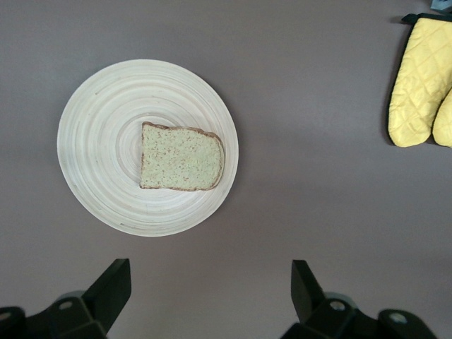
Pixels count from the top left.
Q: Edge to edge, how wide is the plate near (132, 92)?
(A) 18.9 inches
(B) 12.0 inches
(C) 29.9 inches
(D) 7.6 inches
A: (B) 12.0 inches
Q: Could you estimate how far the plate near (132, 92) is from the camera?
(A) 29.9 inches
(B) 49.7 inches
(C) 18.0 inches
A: (C) 18.0 inches
